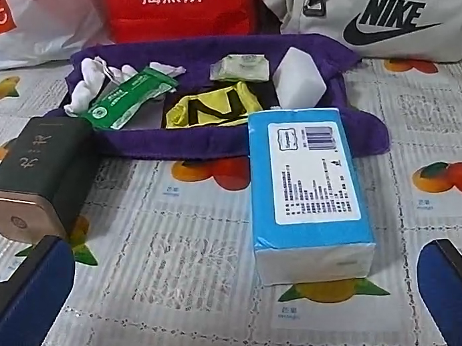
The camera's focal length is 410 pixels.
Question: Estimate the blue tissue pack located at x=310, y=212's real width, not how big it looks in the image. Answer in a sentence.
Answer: The width of the blue tissue pack located at x=310, y=212 is 8.5 cm.

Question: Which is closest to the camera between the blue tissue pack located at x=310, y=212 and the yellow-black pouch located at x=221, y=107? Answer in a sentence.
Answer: Of the blue tissue pack located at x=310, y=212 and the yellow-black pouch located at x=221, y=107, the one in front from the camera's view is the blue tissue pack.

